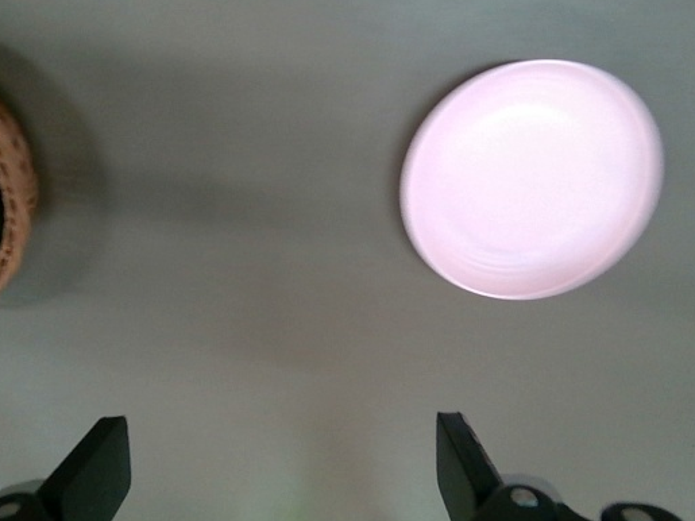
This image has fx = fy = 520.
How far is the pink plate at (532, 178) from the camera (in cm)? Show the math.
Physical span ≈ 19.5 cm
Edges: (531, 61), (531, 298)
Span in the image = 298 - 61 = 237 px
Distance from the camera = focal length × physical span / span in the image = 520 × 19.5 / 237 = 42.8 cm
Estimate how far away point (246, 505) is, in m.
0.571
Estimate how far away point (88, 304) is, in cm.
48.9
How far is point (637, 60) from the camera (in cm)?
39.9
